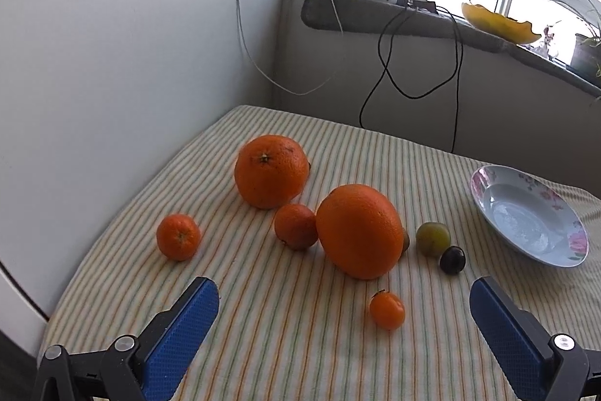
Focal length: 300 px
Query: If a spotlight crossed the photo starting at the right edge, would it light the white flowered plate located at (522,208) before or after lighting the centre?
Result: before
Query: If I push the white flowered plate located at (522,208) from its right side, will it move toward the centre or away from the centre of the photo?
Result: toward the centre
